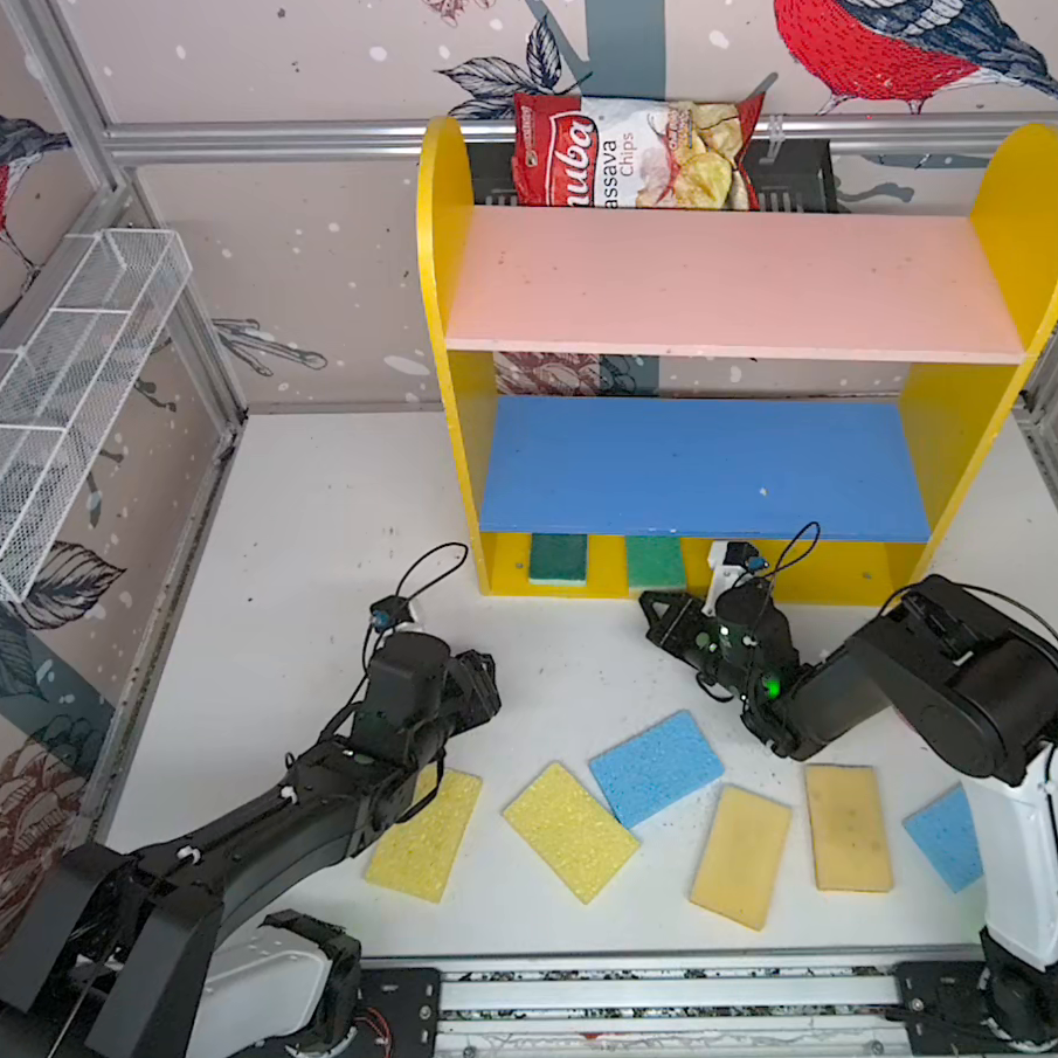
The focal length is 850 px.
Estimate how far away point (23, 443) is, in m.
0.77
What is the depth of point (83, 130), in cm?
91.3
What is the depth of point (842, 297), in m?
0.76
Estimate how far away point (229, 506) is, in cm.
113.4
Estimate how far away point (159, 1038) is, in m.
0.42
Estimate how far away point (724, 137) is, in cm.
86.9
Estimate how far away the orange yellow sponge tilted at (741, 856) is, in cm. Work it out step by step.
Edge pixels: (726, 917), (756, 795)
Physical size ≈ 11.6 cm
Size in the image = √((756 - 726)² + (917 - 795)²) = 126 px
Distance = focal length × physical size / size in the image = 850 × 11.6 / 126 = 78.3 cm
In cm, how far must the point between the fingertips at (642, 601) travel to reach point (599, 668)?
9.4
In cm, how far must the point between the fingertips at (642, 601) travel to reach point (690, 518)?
14.2
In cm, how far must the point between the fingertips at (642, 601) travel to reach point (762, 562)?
15.7
